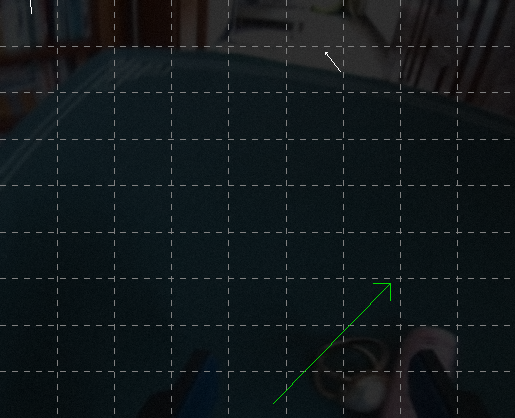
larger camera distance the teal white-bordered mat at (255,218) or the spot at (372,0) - the spot at (372,0)
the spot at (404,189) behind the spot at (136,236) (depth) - 38 millimeters
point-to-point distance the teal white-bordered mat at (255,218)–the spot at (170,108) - 149 millimeters
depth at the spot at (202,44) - 2219 millimeters
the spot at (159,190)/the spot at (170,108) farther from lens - the spot at (170,108)
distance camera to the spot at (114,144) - 283 millimeters
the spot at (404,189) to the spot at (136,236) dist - 185 millimeters
